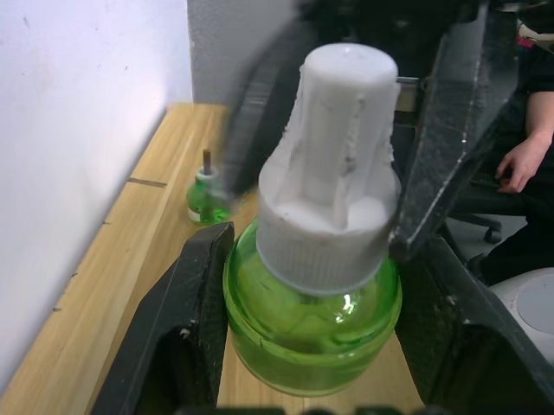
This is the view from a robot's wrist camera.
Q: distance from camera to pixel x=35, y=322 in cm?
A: 24.6 cm
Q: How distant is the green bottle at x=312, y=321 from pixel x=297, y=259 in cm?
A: 1.4 cm
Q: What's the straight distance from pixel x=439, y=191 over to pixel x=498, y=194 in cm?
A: 102.8 cm
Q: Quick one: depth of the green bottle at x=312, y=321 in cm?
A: 6.5 cm
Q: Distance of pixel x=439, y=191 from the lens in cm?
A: 6.2 cm
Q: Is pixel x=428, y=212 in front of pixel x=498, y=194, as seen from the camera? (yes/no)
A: yes
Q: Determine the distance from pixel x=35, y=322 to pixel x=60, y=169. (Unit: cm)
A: 11.6 cm
